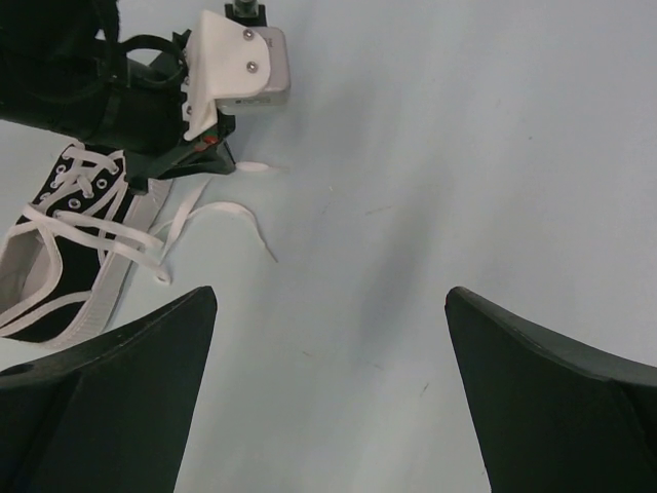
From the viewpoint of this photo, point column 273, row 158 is 37.6 cm away.
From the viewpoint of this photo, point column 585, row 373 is 7.1 cm away.
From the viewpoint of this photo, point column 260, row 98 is 21.6 cm away.
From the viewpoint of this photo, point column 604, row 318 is 32.0 cm away.
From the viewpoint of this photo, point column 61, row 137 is 41.2 cm away.
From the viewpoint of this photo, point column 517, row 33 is 36.2 cm away.
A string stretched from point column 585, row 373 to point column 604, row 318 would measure 30.5 cm.
